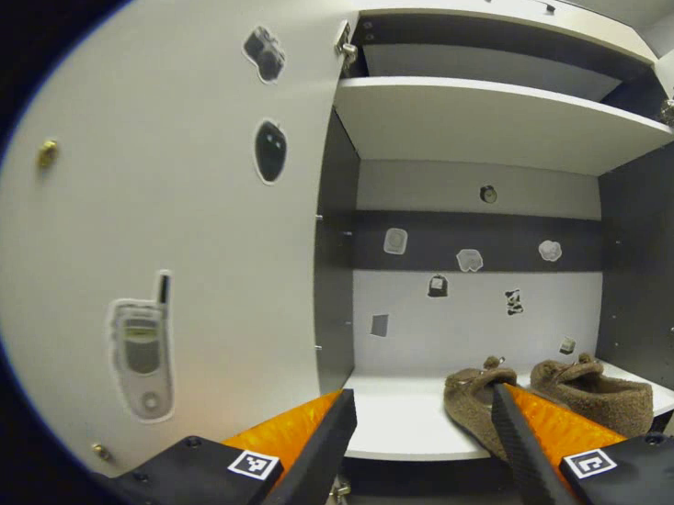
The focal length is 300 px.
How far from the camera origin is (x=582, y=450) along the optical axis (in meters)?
0.052

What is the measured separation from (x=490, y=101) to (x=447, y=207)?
256mm

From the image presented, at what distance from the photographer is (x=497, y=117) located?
0.331m

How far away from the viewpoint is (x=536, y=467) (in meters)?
0.054

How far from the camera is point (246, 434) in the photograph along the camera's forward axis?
3.81 inches

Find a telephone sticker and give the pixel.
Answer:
(140, 350)

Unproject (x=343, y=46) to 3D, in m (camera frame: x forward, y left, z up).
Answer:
(0.275, 0.017, 0.280)

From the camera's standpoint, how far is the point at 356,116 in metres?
0.392

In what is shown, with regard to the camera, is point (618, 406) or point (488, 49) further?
point (488, 49)

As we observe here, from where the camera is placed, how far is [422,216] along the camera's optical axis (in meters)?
0.526

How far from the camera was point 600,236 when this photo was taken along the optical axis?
429mm

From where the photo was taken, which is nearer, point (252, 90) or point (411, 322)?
point (252, 90)

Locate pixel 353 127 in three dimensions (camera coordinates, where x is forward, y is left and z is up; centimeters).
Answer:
(42.8, -1.4, 22.3)

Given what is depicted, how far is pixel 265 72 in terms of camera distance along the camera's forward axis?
149mm

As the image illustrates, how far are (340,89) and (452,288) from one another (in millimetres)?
425

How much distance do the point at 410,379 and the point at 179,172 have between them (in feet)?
1.694

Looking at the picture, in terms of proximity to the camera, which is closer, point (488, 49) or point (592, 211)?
point (488, 49)

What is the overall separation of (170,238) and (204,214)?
0.025 m
